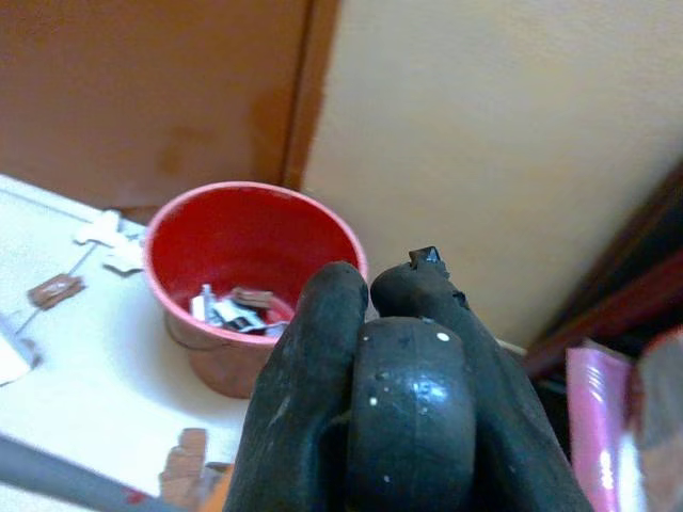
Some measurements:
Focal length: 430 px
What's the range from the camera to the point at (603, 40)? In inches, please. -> 17.6 in.
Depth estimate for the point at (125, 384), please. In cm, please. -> 71.8 cm.
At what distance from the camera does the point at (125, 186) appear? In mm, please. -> 825 mm.
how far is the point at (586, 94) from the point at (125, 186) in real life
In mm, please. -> 771 mm.
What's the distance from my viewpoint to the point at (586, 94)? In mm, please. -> 489 mm.
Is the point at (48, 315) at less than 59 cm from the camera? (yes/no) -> No.
